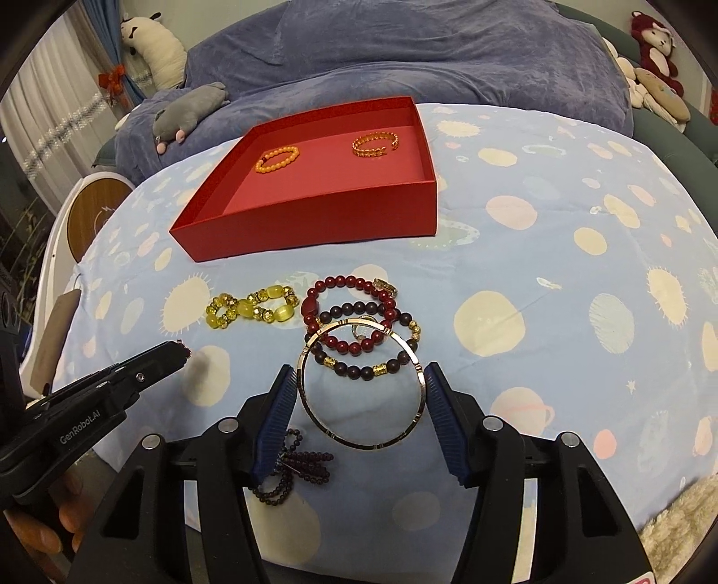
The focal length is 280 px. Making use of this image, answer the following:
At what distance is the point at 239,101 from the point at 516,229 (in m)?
1.30

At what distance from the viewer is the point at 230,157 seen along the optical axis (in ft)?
0.99

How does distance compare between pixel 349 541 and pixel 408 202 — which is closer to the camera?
pixel 349 541

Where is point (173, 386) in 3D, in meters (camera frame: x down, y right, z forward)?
(0.067, -0.150, 0.180)

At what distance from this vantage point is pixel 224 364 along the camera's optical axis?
18.3 centimetres

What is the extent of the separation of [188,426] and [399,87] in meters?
0.95

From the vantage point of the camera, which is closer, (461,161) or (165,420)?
(165,420)

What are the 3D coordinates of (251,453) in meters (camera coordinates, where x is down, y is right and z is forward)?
(0.044, -0.032, 0.068)

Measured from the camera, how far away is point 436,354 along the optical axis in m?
0.16

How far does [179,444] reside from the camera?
68mm

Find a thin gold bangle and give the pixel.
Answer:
(362, 387)

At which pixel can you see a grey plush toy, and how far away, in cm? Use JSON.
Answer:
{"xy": [189, 113], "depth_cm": 81.9}

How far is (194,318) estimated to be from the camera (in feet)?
0.70

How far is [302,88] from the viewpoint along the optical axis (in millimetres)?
808

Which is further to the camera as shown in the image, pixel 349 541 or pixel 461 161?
pixel 461 161

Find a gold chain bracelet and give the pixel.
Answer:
(375, 144)

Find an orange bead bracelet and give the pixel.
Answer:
(277,158)

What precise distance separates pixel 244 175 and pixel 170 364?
0.29m

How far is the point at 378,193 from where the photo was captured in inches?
6.99

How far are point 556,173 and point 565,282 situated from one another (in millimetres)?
167

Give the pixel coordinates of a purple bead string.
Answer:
[308, 466]

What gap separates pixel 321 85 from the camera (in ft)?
2.51

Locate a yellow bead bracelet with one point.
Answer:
[252, 308]
